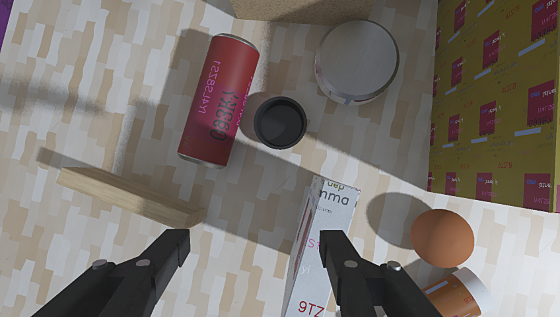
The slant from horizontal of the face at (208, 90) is 13°.
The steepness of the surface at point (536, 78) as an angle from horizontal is 90°.
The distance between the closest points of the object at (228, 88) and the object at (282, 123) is 0.013 metres.
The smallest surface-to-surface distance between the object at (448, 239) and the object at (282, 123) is 0.142 metres.
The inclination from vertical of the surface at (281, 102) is 12°.
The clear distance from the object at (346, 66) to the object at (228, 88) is 0.059 metres.
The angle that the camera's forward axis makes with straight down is 5°.
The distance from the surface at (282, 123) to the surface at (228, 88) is 0.075 metres.
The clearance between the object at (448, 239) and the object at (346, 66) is 0.127 metres.
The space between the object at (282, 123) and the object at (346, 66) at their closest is 0.031 metres.
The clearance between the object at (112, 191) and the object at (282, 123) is 0.099 metres.
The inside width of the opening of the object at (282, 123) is 0.051 metres.
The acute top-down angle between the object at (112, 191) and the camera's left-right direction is 19°.
